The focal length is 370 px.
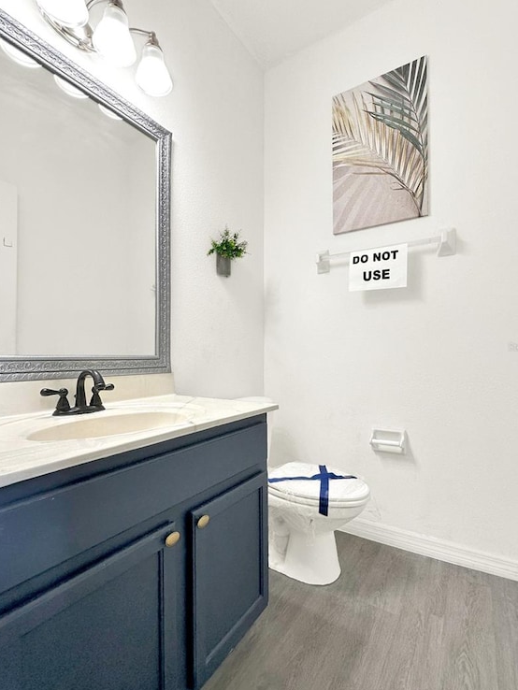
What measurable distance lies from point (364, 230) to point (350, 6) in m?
1.15

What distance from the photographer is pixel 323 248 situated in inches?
83.4

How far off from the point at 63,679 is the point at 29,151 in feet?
4.43

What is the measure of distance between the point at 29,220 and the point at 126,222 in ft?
1.23

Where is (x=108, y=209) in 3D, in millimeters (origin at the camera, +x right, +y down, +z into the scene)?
(-568, -510, 1400)

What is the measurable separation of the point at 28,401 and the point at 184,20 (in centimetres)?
184

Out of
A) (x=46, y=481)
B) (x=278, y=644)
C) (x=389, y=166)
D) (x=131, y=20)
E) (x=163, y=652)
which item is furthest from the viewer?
(x=389, y=166)

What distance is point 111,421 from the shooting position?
117cm

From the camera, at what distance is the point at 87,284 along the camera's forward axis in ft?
4.33

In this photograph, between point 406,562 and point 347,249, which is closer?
point 406,562

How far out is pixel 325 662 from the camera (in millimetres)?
1156

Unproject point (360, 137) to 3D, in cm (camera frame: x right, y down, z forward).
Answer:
(54, -110, 199)

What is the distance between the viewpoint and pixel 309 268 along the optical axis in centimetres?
216

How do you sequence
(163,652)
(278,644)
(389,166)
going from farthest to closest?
(389,166)
(278,644)
(163,652)

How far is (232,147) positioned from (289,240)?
0.60 m

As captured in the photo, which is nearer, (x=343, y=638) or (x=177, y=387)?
(x=343, y=638)

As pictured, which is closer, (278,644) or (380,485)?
(278,644)

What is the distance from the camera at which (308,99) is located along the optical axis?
2182mm

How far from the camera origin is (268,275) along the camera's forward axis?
2.33 m

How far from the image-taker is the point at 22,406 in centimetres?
110

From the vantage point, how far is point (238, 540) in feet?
3.72

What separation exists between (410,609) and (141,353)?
143 centimetres

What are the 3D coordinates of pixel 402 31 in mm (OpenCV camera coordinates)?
(719, -1572, 1872)
